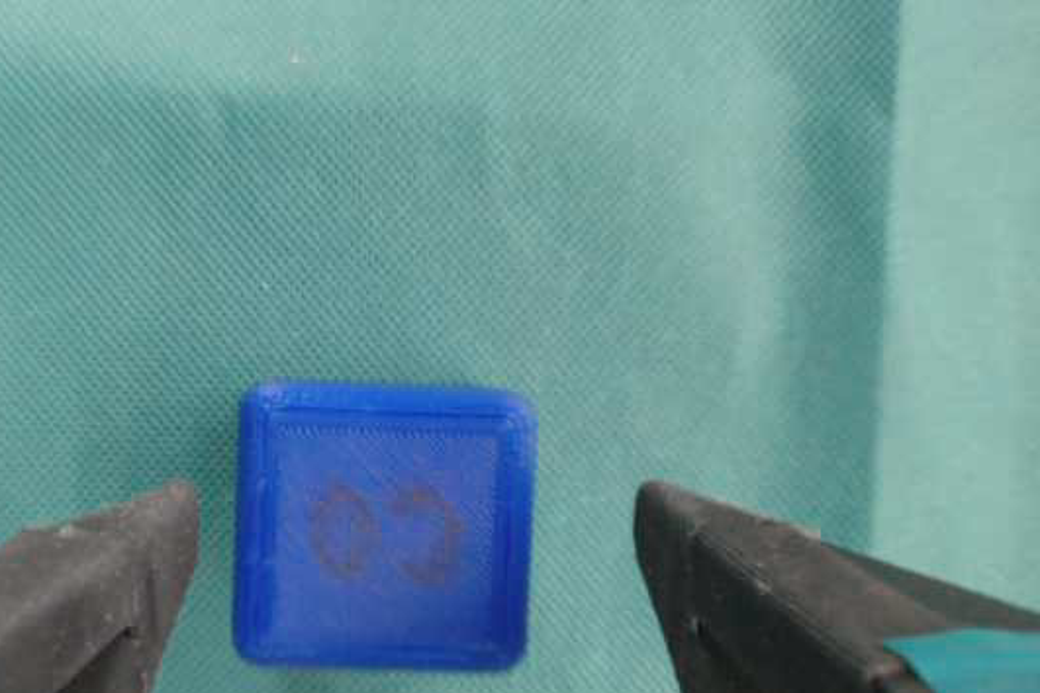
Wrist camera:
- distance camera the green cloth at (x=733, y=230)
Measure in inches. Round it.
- The camera is 8 inches from the green cloth at (x=733, y=230).
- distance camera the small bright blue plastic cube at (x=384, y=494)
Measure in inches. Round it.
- The camera is 6 inches from the small bright blue plastic cube at (x=384, y=494).
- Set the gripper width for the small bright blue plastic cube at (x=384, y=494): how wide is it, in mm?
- About 38 millimetres across.
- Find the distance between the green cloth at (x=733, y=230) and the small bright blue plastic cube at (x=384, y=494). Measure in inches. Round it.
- Roughly 3 inches.
